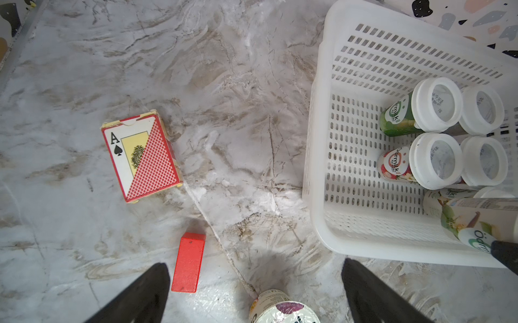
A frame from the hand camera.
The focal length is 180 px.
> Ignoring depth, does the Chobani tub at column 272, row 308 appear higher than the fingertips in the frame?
Nope
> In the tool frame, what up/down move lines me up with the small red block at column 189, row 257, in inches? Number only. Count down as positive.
+3.7
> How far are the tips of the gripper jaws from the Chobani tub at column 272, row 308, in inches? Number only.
5.6
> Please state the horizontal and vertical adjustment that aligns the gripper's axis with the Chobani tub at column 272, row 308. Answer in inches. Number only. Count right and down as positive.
[+0.7, +5.2]
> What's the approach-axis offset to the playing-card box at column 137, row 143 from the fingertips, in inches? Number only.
5.8
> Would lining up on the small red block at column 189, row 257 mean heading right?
Nope
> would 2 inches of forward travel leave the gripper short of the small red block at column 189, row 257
Yep
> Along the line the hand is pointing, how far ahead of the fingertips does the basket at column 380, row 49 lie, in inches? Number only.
8.5
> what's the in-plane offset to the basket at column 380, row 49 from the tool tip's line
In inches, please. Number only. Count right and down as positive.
[+6.4, -4.3]
